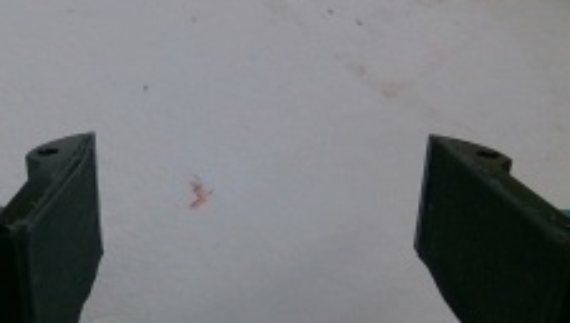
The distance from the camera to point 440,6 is 27.4 centimeters.
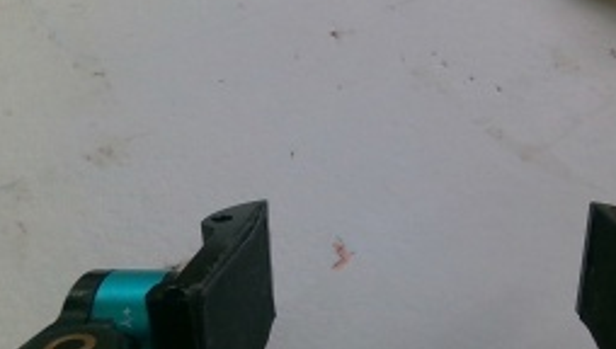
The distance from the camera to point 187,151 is 22.5 centimeters.
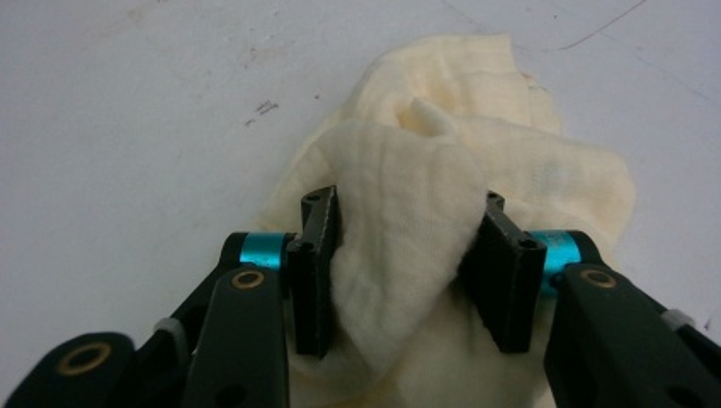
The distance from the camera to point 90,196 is 13.7 centimeters.
